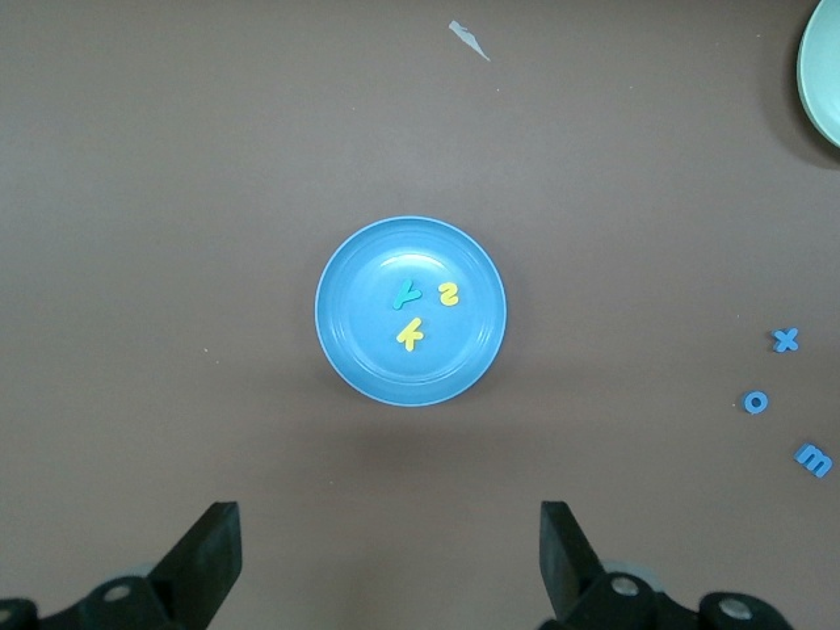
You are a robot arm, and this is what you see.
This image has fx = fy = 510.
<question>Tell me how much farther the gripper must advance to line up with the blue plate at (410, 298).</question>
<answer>approximately 15.0 inches</answer>
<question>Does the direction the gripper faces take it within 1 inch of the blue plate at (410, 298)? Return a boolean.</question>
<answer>false</answer>
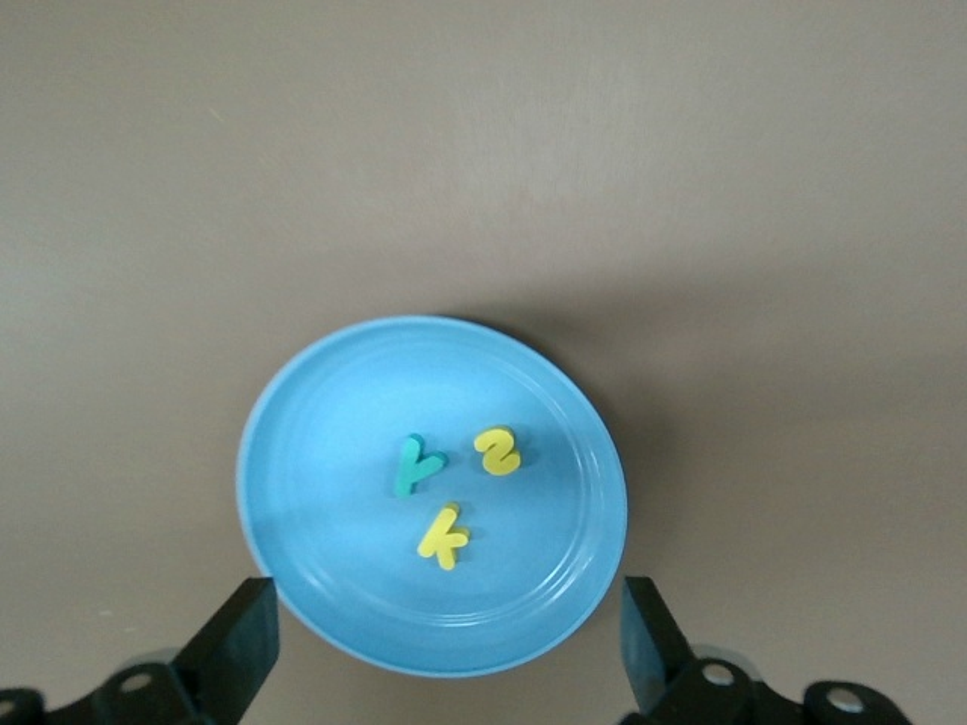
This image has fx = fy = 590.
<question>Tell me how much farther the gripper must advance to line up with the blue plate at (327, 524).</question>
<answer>approximately 5.9 inches</answer>
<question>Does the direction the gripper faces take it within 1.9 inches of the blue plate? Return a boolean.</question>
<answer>false</answer>
